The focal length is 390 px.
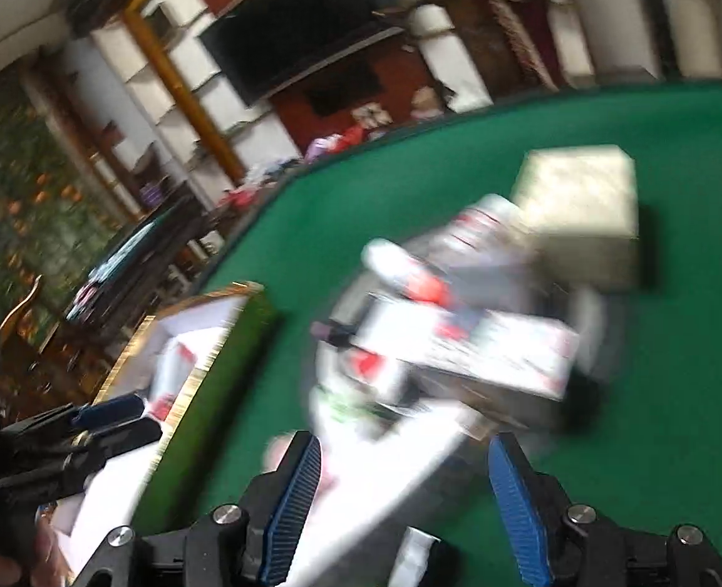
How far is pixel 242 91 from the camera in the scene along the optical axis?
2.230 meters

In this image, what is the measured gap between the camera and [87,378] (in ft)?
5.849

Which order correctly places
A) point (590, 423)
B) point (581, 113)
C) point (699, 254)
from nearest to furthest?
point (590, 423)
point (699, 254)
point (581, 113)

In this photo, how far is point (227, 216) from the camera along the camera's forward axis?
92.09 inches

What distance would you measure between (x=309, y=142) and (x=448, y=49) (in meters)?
1.124

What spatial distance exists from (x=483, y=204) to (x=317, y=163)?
0.438 metres

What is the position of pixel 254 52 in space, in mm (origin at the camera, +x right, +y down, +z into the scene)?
(-682, -1491, 1995)

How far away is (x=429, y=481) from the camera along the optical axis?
150mm

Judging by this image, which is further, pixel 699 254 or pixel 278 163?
pixel 278 163

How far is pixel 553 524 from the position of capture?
64mm

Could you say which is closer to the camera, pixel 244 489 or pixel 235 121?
pixel 244 489

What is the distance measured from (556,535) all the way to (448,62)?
2.254m

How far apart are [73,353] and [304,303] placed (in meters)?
2.315

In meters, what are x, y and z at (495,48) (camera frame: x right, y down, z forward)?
(0.347, -0.700, 0.885)

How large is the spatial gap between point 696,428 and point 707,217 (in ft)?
0.545

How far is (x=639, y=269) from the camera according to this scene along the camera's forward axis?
193 millimetres

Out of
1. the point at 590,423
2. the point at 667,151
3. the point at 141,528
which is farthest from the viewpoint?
the point at 667,151

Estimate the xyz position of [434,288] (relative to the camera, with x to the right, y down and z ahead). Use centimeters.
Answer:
(4.6, -0.3, 24.0)

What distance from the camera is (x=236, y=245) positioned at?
0.593 meters

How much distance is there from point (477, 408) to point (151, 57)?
3.181 meters

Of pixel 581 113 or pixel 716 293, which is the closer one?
pixel 716 293

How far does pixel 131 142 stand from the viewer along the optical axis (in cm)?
286.7

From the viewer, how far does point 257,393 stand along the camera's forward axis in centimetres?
29.1
